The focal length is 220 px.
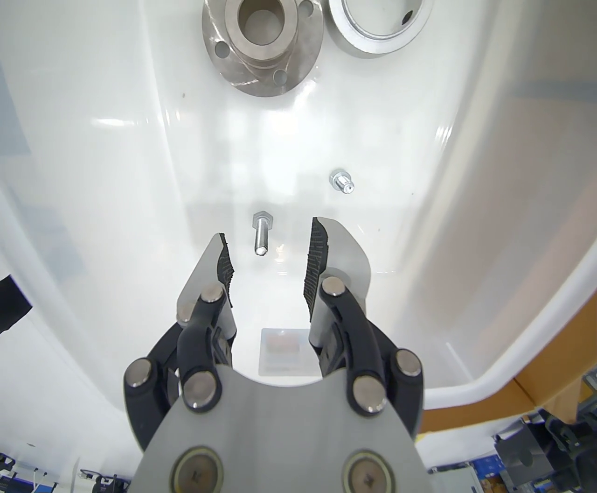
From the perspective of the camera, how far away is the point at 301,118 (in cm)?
13.1

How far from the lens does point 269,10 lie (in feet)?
0.29

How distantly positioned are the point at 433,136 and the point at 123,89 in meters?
0.18

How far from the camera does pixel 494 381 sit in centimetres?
11.1

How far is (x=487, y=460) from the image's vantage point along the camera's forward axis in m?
3.44

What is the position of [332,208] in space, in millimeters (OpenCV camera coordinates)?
(31, -20, 162)

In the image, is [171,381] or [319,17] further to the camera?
[319,17]

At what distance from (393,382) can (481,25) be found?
17.5 centimetres

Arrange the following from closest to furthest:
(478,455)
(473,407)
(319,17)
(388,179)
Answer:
1. (319,17)
2. (388,179)
3. (473,407)
4. (478,455)

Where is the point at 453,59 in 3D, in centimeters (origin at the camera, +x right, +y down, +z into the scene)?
(9.1, -9.7, 11.4)

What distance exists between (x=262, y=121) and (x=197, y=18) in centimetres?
5.6

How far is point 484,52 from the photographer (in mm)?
110

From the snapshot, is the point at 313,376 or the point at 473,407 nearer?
the point at 313,376

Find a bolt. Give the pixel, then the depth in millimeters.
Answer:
(260, 233), 146 millimeters

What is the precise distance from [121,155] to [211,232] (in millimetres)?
73

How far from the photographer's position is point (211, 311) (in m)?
0.08

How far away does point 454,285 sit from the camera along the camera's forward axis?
14.0 cm

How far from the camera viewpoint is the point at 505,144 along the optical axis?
0.356 feet
